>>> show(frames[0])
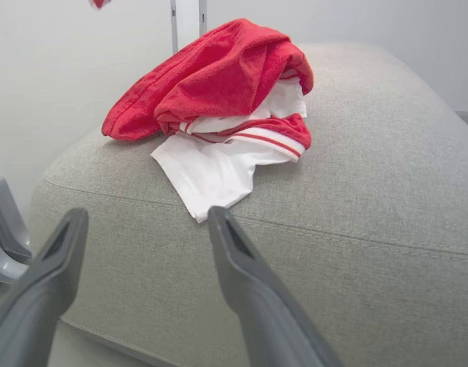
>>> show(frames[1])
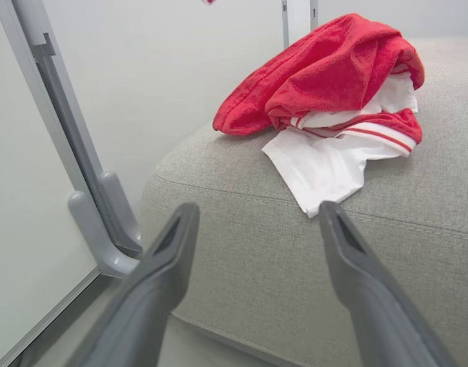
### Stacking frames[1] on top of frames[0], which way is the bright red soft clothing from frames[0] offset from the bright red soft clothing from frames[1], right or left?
Left.

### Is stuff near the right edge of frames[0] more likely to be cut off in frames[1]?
Yes.

